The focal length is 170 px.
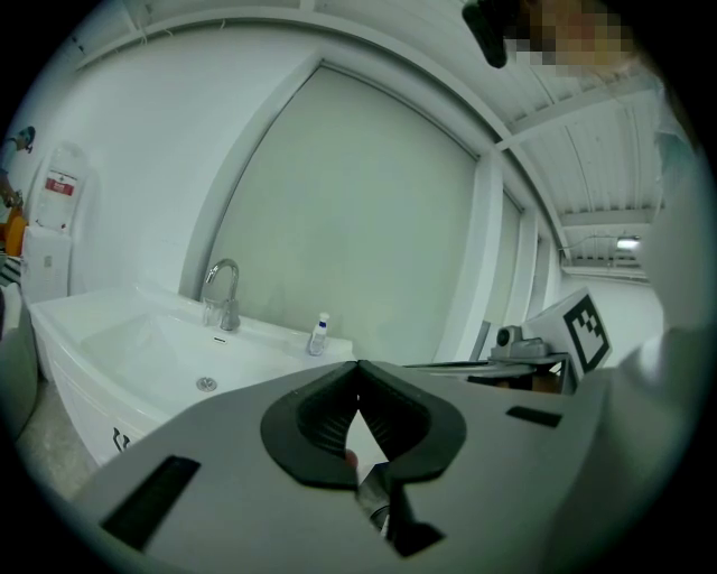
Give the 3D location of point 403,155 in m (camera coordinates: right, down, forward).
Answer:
(0.304, -0.831, 0.910)

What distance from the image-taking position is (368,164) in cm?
84.0

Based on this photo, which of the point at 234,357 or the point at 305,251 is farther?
the point at 305,251

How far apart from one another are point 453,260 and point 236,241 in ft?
4.342

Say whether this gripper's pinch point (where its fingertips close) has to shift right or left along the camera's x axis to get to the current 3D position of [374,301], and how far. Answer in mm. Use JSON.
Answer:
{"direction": "right", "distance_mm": 93}

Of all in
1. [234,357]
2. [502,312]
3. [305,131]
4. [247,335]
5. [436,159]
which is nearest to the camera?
[234,357]

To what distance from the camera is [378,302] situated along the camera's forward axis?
934 millimetres

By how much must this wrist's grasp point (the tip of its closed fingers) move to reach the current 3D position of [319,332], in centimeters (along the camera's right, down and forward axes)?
(-14.2, 12.3, 48.8)

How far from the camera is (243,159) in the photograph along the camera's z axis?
0.611 m

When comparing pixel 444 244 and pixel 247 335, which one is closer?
pixel 247 335

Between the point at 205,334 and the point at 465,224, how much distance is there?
164.7 centimetres

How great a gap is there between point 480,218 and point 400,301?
0.932 metres

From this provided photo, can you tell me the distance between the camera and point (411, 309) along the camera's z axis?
102.1 cm

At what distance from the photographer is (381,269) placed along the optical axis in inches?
36.33

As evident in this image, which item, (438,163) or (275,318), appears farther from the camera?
(438,163)

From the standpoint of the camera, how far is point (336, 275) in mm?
843

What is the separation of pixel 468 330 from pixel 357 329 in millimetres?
785

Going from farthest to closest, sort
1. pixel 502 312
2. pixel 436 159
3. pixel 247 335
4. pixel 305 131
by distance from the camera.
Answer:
pixel 502 312 → pixel 436 159 → pixel 305 131 → pixel 247 335

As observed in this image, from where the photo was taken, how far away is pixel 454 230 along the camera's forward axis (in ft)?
3.600

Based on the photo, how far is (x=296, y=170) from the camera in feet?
2.379

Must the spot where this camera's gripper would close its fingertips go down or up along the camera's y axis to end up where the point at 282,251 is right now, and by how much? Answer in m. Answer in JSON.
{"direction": "up", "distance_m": 0.207}

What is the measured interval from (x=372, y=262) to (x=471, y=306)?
757 millimetres

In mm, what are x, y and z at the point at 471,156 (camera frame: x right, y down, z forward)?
(1039, -1163, 1137)

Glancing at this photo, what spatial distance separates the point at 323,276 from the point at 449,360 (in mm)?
1025

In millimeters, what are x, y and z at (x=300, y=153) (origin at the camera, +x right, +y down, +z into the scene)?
(-288, -679, 720)

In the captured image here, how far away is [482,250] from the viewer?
103.5cm

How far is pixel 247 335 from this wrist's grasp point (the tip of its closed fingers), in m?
0.603
